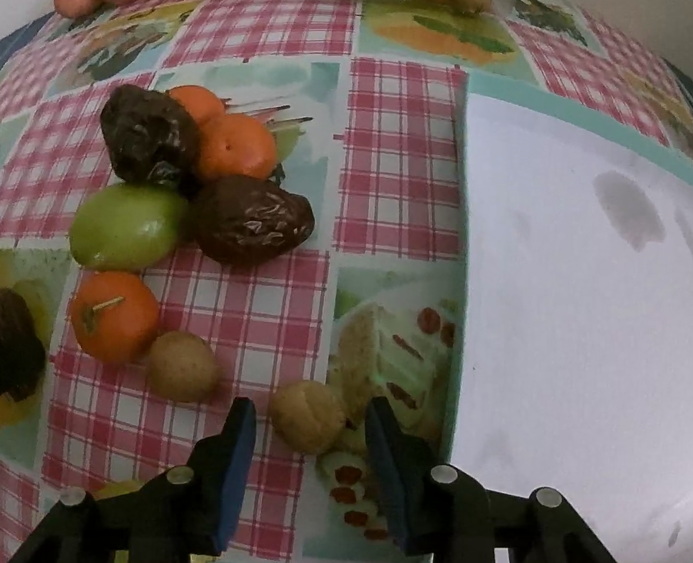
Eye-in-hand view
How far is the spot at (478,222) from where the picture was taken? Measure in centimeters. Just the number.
14.5
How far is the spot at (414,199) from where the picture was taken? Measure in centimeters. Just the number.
15.3
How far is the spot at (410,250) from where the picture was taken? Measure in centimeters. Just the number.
14.4
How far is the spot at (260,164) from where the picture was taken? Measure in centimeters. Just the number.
13.4
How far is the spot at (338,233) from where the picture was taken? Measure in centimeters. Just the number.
14.5
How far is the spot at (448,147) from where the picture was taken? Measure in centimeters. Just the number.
16.3
